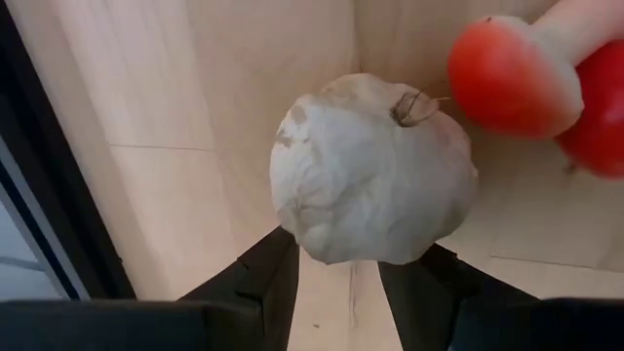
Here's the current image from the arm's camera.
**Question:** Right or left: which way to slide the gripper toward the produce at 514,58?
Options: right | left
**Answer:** right

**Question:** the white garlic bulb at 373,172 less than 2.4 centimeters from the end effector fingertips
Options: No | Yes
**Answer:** No

